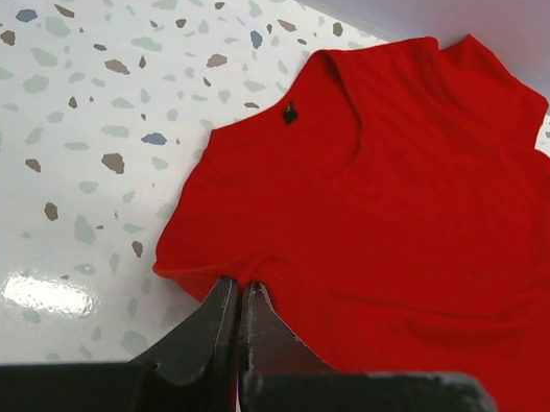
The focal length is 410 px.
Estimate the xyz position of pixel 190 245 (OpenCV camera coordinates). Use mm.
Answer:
(-64, 30, 306)

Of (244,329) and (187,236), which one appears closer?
(244,329)

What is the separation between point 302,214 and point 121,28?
0.743ft

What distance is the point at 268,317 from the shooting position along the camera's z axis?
99 mm

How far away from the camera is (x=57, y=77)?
1.045 ft

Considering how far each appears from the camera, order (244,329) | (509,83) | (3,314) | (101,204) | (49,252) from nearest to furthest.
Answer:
(244,329) < (3,314) < (49,252) < (101,204) < (509,83)

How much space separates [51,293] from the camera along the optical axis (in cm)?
26.6

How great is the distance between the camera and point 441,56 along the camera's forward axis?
0.48 meters

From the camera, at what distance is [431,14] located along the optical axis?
466 mm

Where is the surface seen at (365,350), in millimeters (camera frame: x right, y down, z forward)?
(74, 119, 332)

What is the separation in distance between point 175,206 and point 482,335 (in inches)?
11.88

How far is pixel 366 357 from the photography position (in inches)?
12.99

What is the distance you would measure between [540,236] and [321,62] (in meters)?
0.30

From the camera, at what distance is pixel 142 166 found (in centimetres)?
31.9

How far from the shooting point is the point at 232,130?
357mm

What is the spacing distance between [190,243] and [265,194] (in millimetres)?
79

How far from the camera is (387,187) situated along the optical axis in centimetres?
39.8

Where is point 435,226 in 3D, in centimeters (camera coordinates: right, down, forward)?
(15.8, 2.1, 40.3)

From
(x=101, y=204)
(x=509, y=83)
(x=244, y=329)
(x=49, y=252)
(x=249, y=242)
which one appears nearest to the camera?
(x=244, y=329)

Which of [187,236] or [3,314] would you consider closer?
[3,314]

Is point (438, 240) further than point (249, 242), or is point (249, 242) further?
point (438, 240)

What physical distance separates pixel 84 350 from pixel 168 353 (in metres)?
0.22

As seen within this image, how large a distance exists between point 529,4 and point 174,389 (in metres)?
0.54
